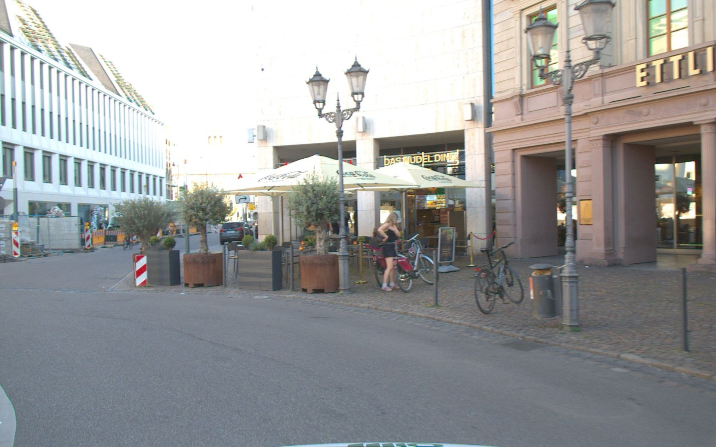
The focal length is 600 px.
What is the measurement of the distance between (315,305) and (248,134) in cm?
1531

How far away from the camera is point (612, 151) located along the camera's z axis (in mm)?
16188

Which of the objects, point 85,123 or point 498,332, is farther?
point 85,123

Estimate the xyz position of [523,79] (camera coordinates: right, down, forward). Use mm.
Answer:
(4884, -4102, 18443)

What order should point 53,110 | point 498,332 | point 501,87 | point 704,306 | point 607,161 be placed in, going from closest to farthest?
point 498,332, point 704,306, point 607,161, point 501,87, point 53,110

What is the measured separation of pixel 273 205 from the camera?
964 inches

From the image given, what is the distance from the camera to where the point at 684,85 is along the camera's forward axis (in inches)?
553

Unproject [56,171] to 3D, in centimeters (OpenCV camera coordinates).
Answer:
(-2318, -346, 4544)

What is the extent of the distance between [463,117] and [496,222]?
3.79m

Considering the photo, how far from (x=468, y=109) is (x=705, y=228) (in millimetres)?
8662

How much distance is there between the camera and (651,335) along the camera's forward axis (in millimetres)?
7817

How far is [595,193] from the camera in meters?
16.1

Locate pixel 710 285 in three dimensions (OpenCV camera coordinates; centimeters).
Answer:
(662, 119, 1151)

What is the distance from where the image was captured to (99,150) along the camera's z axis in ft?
176

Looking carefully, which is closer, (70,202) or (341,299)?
(341,299)

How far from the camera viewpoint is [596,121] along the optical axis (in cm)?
1604

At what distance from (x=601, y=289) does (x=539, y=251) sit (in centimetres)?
769

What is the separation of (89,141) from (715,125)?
164 feet

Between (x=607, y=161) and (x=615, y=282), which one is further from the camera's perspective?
(x=607, y=161)

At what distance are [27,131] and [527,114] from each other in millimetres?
36710

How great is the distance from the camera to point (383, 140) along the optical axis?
2357 centimetres

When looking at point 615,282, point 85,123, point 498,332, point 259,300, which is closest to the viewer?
point 498,332

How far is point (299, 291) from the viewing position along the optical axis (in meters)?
12.7
